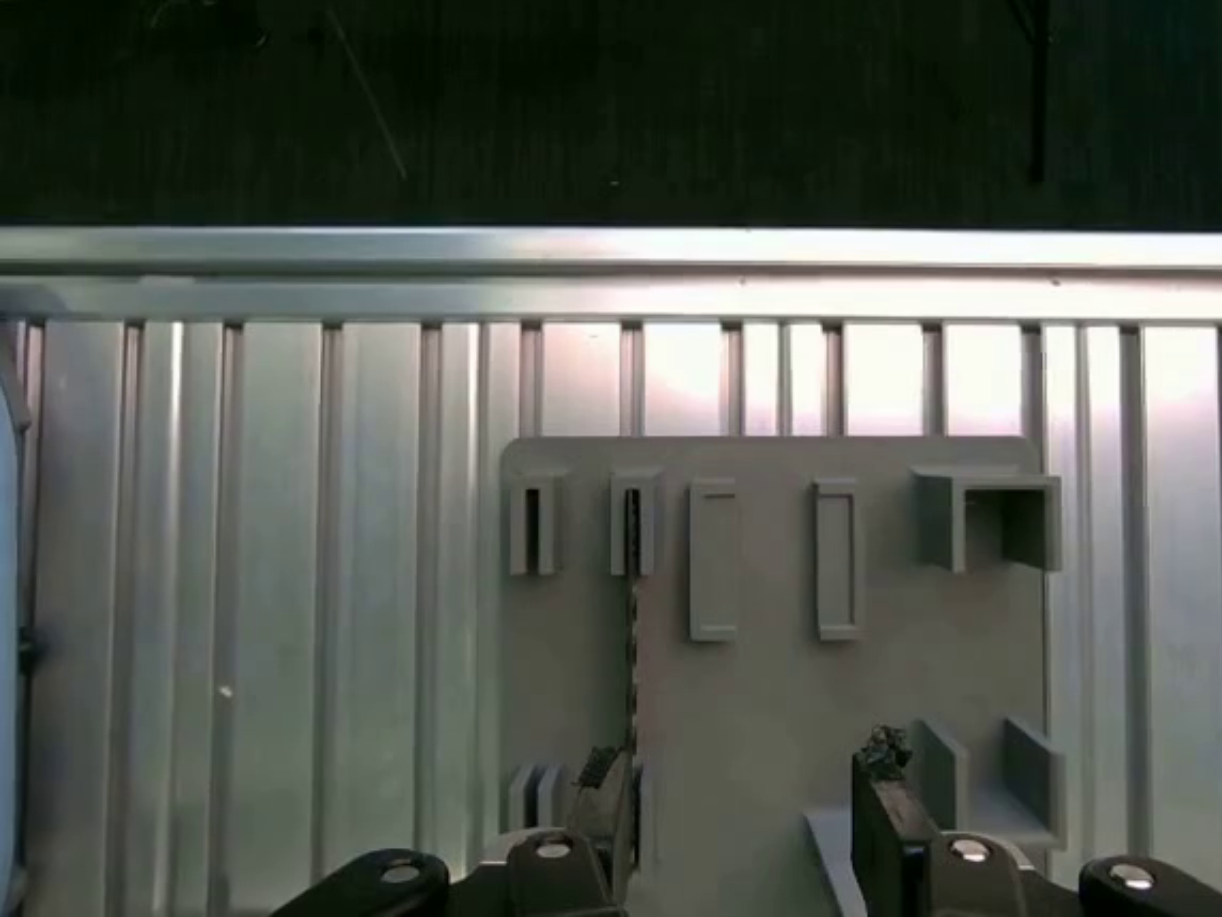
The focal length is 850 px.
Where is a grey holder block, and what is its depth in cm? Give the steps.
Pixel: (990, 505)
Endpoints: (917, 520), (1060, 520)
Span in the image = 1060 - 917 = 143 px
Actual span ~ 5.0 cm
Distance = focal length * actual span / span in the image = 850 * 5.0 / 143 = 29.7 cm
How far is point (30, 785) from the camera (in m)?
0.325
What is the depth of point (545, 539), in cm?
30.3
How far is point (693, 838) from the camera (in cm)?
32.0
